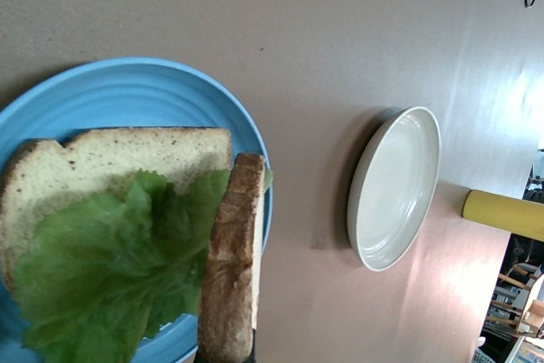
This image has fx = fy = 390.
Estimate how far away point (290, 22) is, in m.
0.289
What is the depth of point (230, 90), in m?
0.267
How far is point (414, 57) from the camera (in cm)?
43.6
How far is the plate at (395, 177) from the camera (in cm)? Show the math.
Physical size ≈ 19.0 cm
Edge pixels: (366, 266), (419, 106)
Size in the image = √((419 − 366)² + (266 − 106)²) = 169 px
Depth = focal length × physical size ÷ size in the image = 390 × 19.0 ÷ 169 = 43.8 cm
